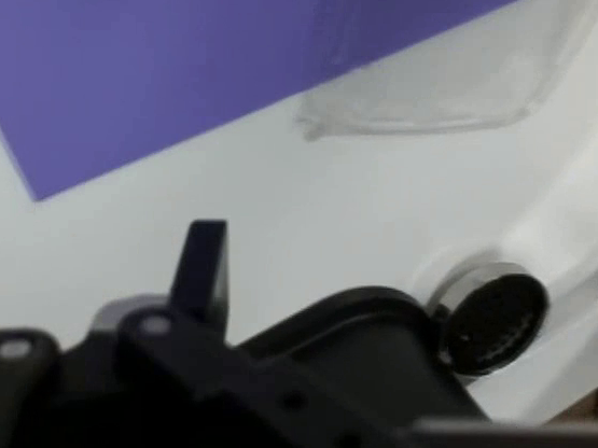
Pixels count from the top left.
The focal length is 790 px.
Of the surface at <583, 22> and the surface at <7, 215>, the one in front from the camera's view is the surface at <7, 215>.
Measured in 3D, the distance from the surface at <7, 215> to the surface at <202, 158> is 4.2 in.
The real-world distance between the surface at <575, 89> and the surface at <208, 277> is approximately 18.3 in.
